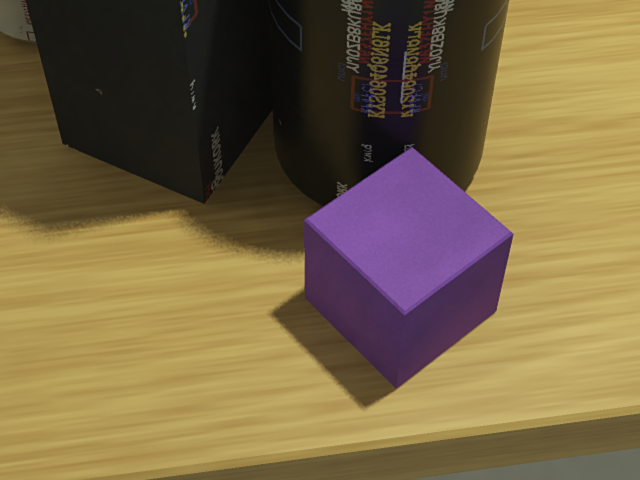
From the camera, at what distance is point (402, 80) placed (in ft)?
1.193

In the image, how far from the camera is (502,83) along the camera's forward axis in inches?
18.33

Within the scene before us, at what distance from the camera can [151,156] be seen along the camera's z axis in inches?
16.65

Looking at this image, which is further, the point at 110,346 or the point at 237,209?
the point at 237,209

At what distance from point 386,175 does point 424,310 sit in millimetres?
47

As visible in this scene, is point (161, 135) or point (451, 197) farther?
point (161, 135)

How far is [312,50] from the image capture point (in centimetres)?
36.5

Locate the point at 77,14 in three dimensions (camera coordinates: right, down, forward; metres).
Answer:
(-0.076, -0.071, 0.381)

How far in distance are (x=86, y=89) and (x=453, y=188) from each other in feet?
0.424

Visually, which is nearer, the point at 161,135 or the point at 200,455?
the point at 200,455

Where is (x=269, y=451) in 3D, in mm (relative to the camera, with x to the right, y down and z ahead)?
(-16, 65, 375)

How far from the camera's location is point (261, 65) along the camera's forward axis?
429 millimetres

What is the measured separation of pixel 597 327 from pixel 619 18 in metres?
0.148

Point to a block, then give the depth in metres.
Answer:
[404, 265], 0.361 metres

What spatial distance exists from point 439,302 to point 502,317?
47 millimetres

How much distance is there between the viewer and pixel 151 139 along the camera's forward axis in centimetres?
41.5

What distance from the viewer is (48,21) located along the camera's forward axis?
0.391 metres

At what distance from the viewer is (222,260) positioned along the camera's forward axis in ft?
1.367
